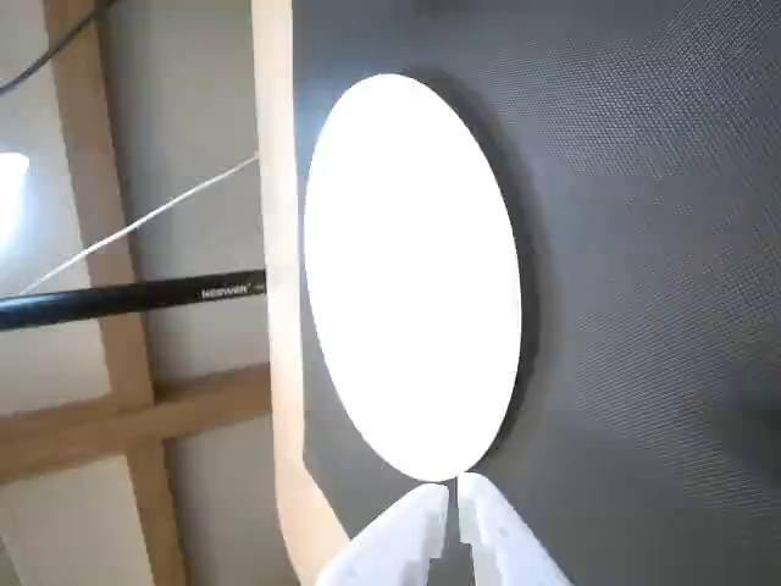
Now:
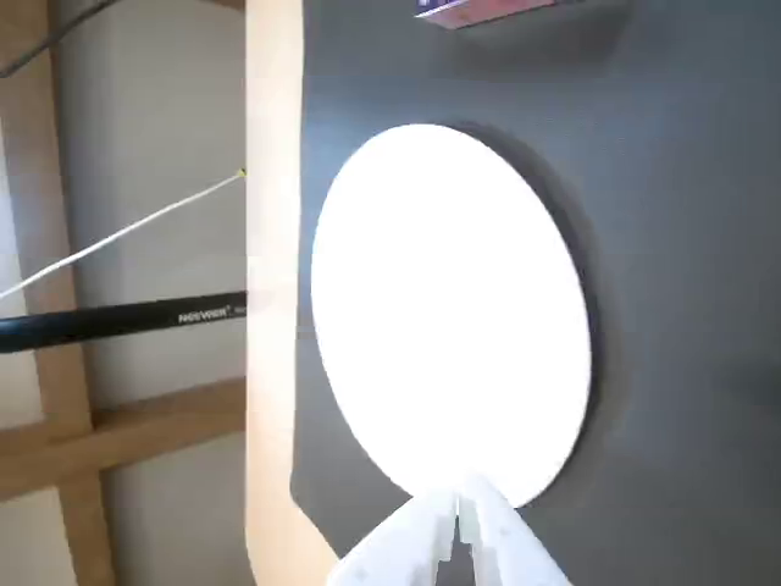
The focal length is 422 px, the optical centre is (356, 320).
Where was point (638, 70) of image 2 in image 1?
out of view
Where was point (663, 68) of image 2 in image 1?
out of view
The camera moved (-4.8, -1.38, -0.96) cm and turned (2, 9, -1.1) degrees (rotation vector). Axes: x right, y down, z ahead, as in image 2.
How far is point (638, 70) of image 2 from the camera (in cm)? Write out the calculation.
Same point in image 1: out of view, so can't triangulate
Depth by eye: about 13.9 cm
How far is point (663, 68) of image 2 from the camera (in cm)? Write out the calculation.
Same point in image 1: out of view, so can't triangulate
Depth by eye: about 13.3 cm
